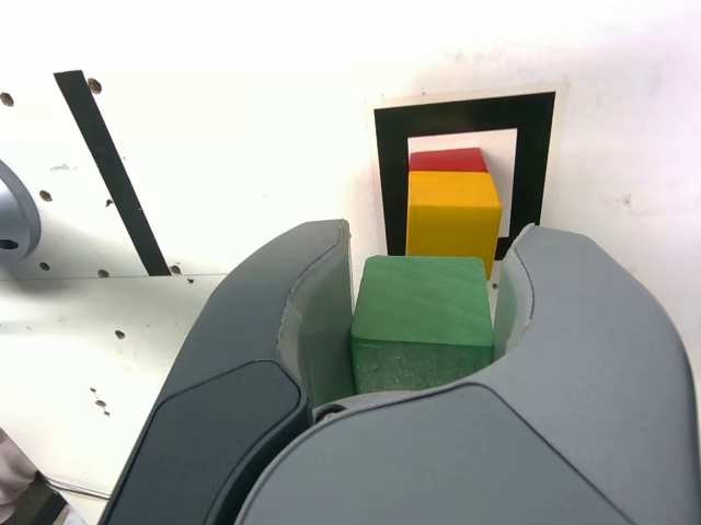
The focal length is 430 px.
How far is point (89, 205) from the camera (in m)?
0.305
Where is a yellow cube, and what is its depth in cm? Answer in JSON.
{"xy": [454, 219], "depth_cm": 18.7}
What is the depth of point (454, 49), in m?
0.221
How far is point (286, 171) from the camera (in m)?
0.270
